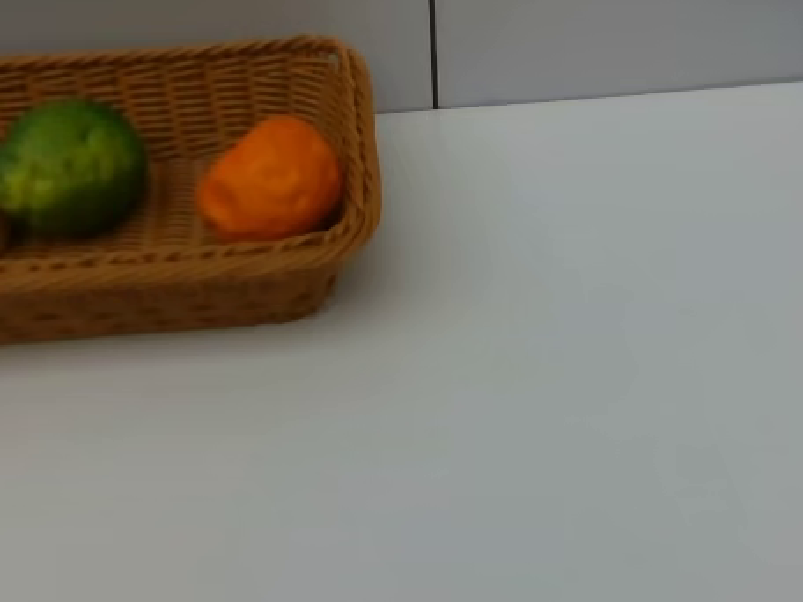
Operator: To wedge a folded napkin into the gap between the green fruit at (69, 168) and the orange at (272, 189), which side of the orange at (272, 189) should it go against, from the camera's view: right or left?
A. left B. right
Robot: A
Operator: Which side edge of the image, left or right, would the orange at (272, 189) reach if pushed sideways along the longest route out?
A. left B. right
Robot: B
Operator: On which side should I place a label so it stays clear of the green fruit at (69, 168), left or right?
A. left B. right
Robot: B
